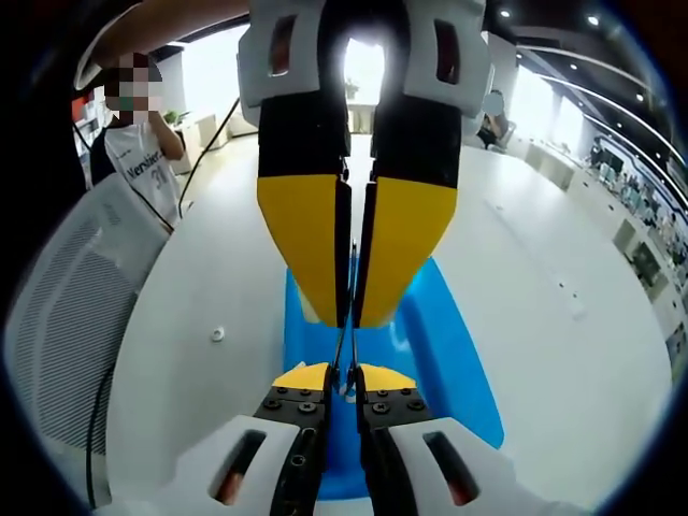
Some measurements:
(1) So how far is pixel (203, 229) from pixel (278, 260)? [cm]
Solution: 15.9 cm
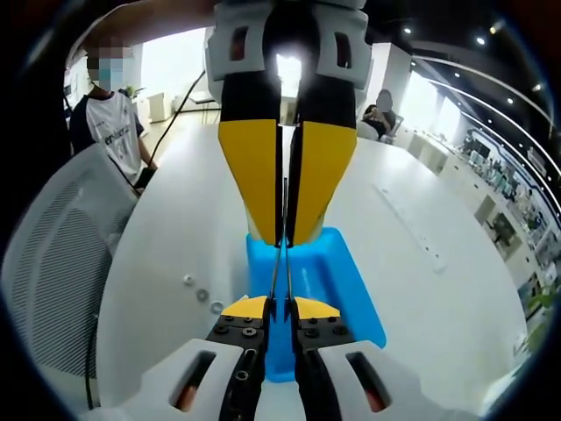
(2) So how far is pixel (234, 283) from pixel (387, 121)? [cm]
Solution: 242.3 cm
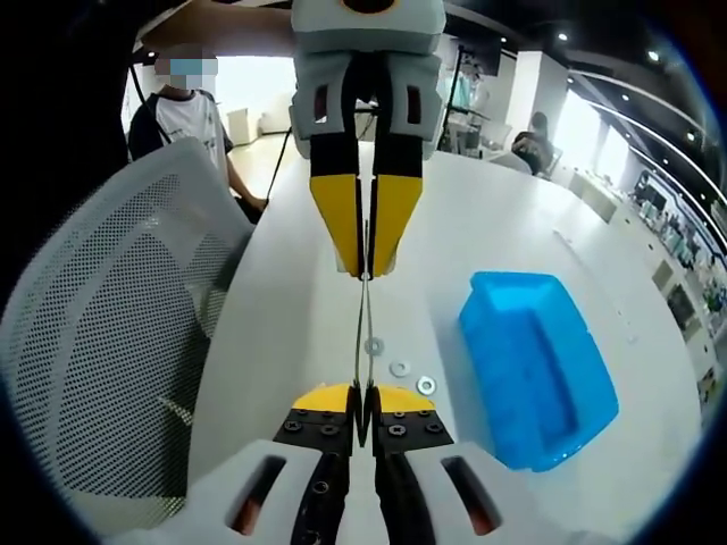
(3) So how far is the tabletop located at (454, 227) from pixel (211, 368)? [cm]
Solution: 35.5 cm
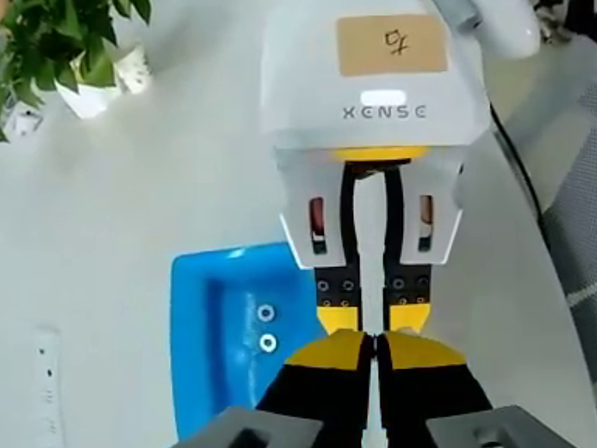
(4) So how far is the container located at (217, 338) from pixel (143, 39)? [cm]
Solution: 69.4 cm
